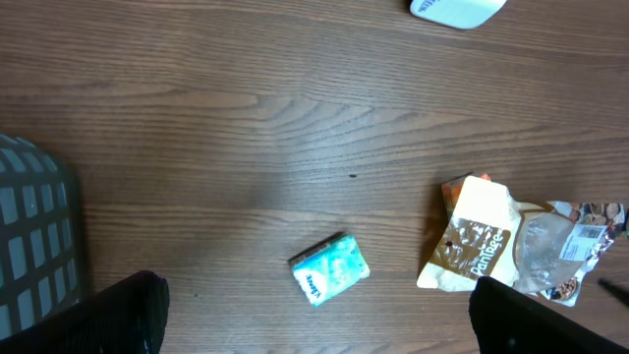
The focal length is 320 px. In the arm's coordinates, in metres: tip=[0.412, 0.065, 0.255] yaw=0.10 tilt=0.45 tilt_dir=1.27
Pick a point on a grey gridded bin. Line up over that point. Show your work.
Grey gridded bin: pixel (42, 261)
Where the gripper would land: (271, 198)
Error right in the image ~ -0.171 m
Error up in the image ~ -0.034 m
Image right, in the arm's axes = (cos(yaw), sin(yaw)) = (cos(0.10), sin(0.10)) = (0.995, 0.100)
Image up, in the arm's axes = (-sin(yaw), cos(yaw)) = (-0.100, 0.995)
Move = error right * image right + error up * image up = -0.171 * (0.995, 0.100) + (-0.034) * (-0.100, 0.995) = (-0.167, -0.051) m
Goal = tip + move = (0.412, 0.065) + (-0.167, -0.051) = (0.245, 0.014) m
Length of the move = sqrt((-0.167)**2 + (-0.051)**2) = 0.175 m
Lined up before the move (within 0.02 m)? 0.175 >= 0.02, so no
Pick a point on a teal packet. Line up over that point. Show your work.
Teal packet: pixel (330, 266)
Where the gripper would land: (271, 198)
Error right in the image ~ 0.061 m
Error up in the image ~ -0.071 m
Image right, in the arm's axes = (cos(yaw), sin(yaw)) = (cos(0.10), sin(0.10)) = (0.995, 0.100)
Image up, in the arm's axes = (-sin(yaw), cos(yaw)) = (-0.100, 0.995)
Move = error right * image right + error up * image up = 0.061 * (0.995, 0.100) + (-0.071) * (-0.100, 0.995) = (0.068, -0.065) m
Goal = tip + move = (0.412, 0.065) + (0.068, -0.065) = (0.480, 0.000) m
Length of the move = sqrt(0.068**2 + (-0.065)**2) = 0.094 m
Lined up before the move (within 0.02 m)? 0.094 >= 0.02, so no
